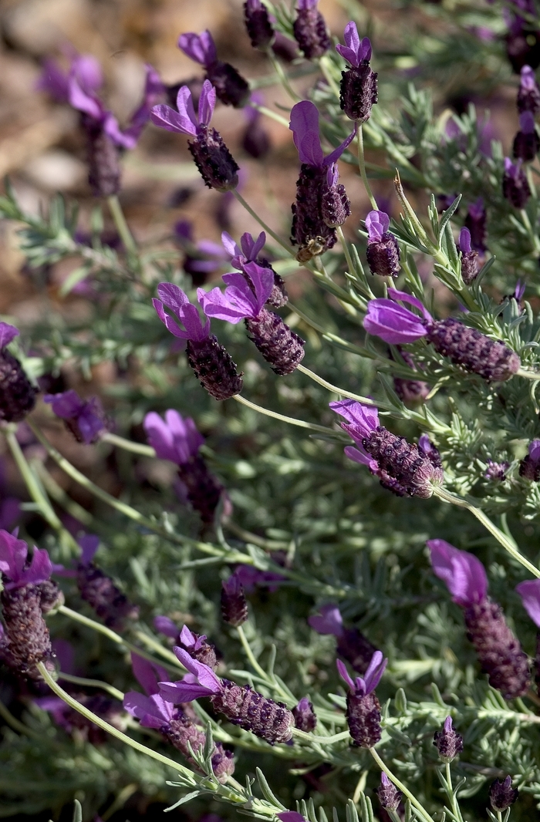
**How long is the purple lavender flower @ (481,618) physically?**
48 mm

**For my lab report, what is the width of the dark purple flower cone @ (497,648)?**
12 mm

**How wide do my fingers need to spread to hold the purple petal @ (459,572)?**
11 mm

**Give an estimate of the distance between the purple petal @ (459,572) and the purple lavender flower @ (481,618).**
14 mm

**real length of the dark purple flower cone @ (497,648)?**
28 mm

